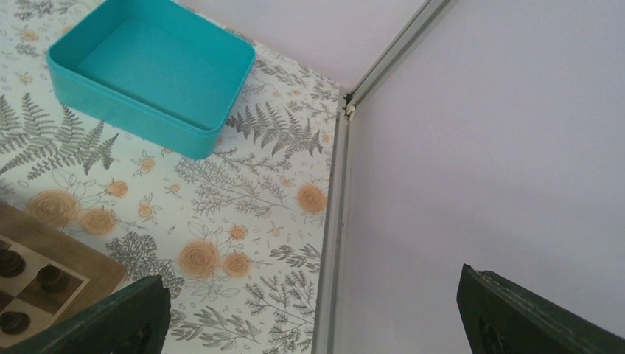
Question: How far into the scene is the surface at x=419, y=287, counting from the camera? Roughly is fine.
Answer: approximately 13 inches

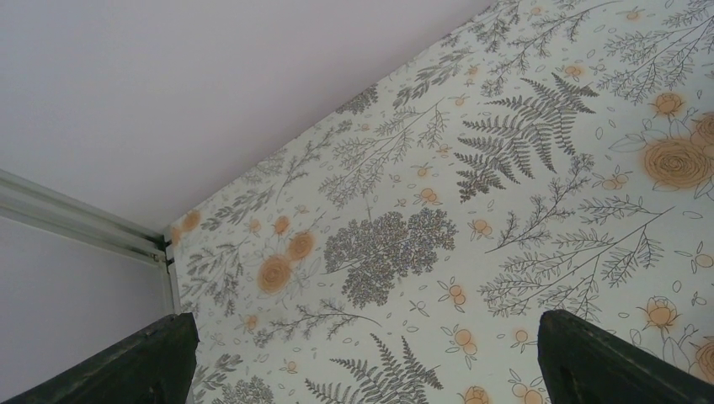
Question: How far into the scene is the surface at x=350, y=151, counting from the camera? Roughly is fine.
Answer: approximately 16 inches

